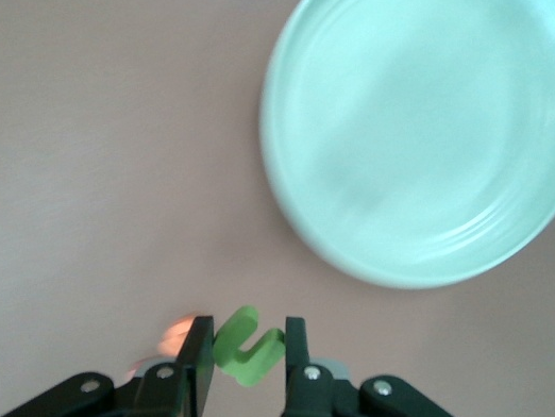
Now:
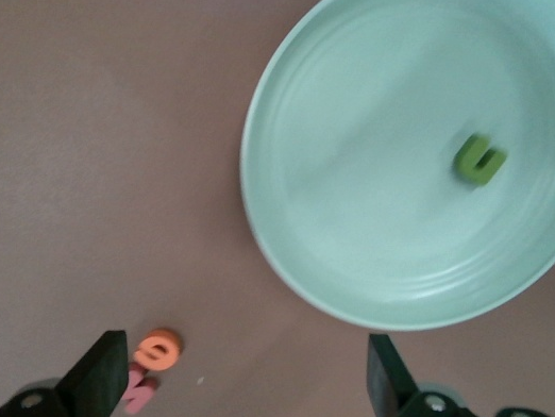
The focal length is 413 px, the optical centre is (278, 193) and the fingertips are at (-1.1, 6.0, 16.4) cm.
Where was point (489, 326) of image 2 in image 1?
[508, 278]
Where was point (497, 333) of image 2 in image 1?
[515, 284]
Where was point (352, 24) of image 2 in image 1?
out of view
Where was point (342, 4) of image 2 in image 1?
out of view
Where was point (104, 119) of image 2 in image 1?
[127, 100]
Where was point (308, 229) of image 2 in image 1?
[334, 196]
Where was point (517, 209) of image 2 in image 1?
[517, 163]
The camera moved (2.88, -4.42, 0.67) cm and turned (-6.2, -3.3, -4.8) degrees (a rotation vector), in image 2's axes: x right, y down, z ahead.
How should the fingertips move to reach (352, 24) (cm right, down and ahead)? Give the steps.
Match in image 1: out of view, so can't triangulate
Estimated depth ≈ 20.9 cm
Right of the camera = (x - centre x) * depth / focal length = (352 - 278) * 20.9 / 413 = 3.7 cm
Down from the camera = (y - centre y) * depth / focal length = (24 - 193) * 20.9 / 413 = -8.6 cm
Offset = (right, down, depth) - fingertips = (3.7, -8.6, 20.9) - (-1.1, 6.0, 16.4) = (4.8, -14.6, 4.5) cm
If I closed now, would that point be between the fingertips? no
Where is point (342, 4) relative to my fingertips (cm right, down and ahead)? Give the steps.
Match in image 1: out of view, so can't triangulate
Estimated depth ≈ 19.8 cm
Right of the camera = (x - centre x) * depth / focal length = (342 - 278) * 19.8 / 413 = 3.1 cm
Down from the camera = (y - centre y) * depth / focal length = (4 - 193) * 19.8 / 413 = -9.1 cm
Offset = (right, down, depth) - fingertips = (3.1, -9.1, 19.8) - (-1.1, 6.0, 16.4) = (4.2, -15.1, 3.4) cm
If I closed now, would that point be between the fingertips? no
